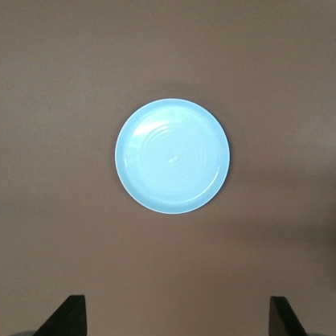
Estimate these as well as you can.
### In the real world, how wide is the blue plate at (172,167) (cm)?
about 18.7 centimeters

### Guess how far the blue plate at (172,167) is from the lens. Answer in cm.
about 52.2 centimeters

